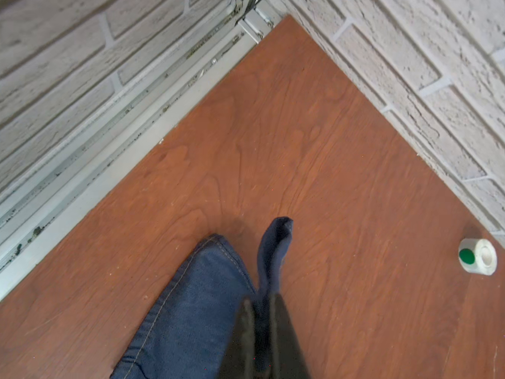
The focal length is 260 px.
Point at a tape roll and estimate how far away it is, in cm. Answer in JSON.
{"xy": [477, 252], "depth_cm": 42.6}
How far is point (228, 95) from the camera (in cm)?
35.6
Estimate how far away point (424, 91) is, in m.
0.381
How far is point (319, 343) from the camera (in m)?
0.333
